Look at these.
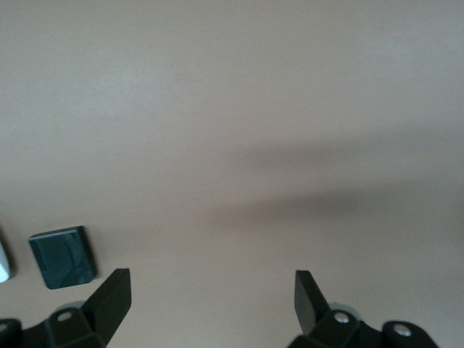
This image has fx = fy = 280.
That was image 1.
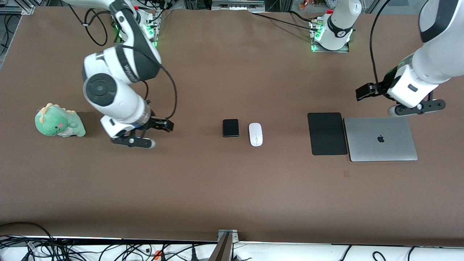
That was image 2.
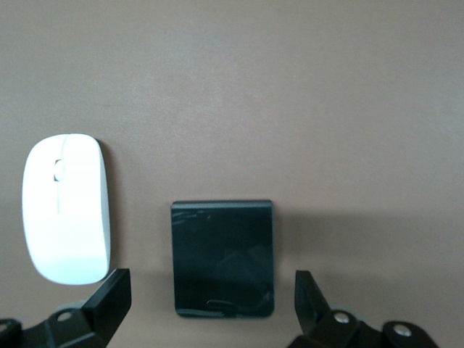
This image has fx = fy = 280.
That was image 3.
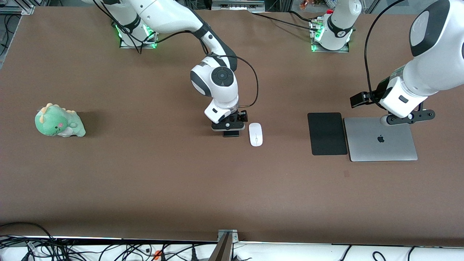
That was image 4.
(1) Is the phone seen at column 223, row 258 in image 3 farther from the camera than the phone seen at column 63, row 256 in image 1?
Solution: No
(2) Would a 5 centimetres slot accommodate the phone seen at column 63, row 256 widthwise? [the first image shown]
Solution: No
